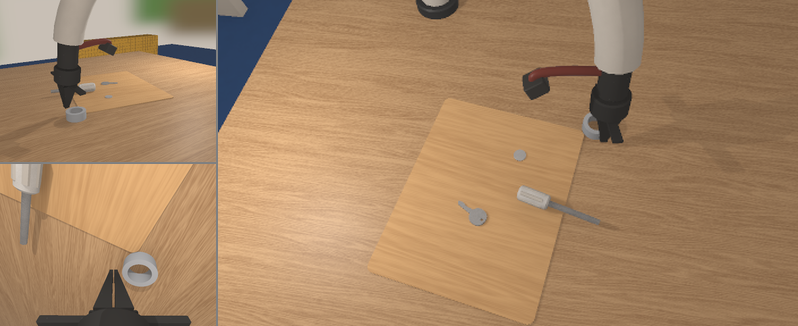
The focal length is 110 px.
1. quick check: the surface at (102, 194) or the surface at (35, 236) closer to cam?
The surface at (102, 194).
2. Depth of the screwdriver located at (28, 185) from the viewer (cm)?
12.2 centimeters.
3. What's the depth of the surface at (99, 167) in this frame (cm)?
11.7 centimeters.
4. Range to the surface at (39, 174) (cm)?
12.3 centimeters.
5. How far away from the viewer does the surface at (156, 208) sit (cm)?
12.0 centimeters.
